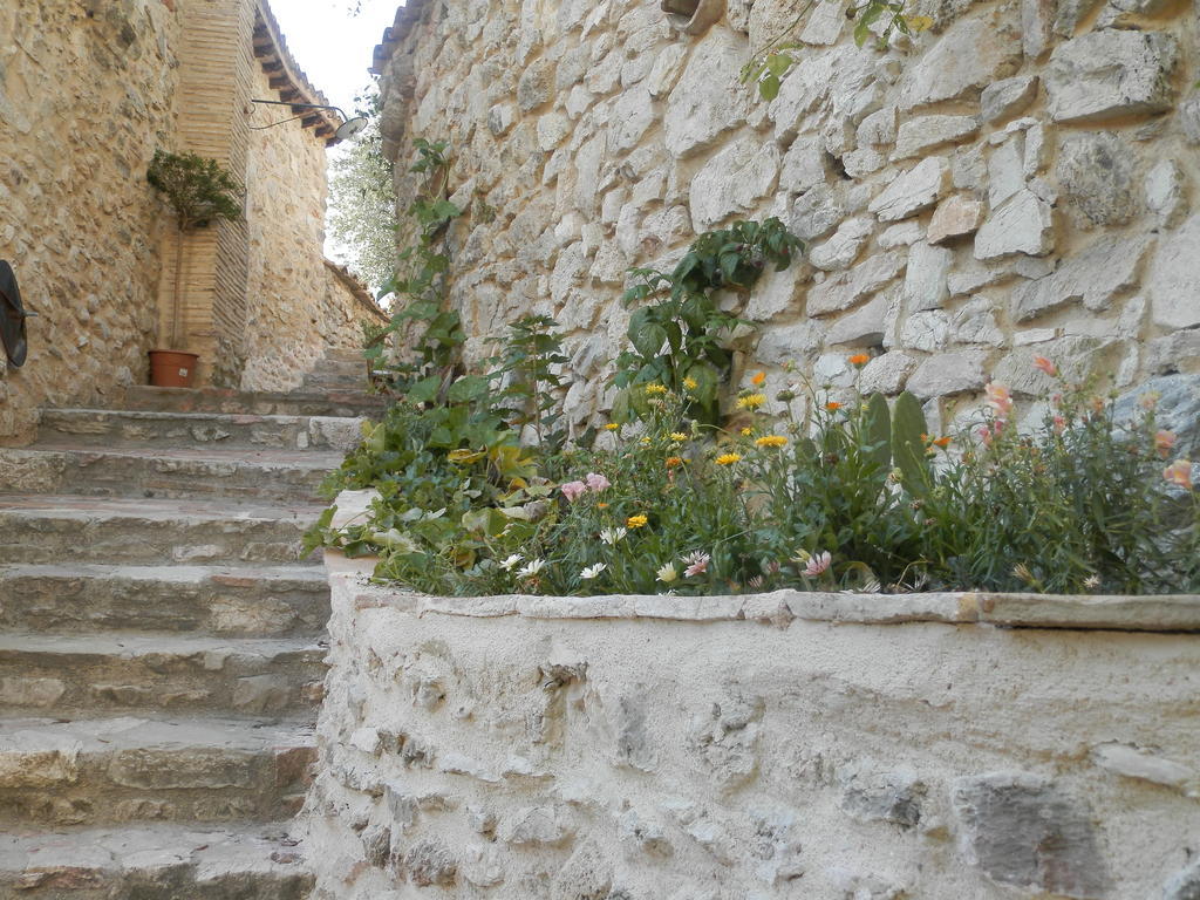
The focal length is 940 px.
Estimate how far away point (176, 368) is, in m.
6.352
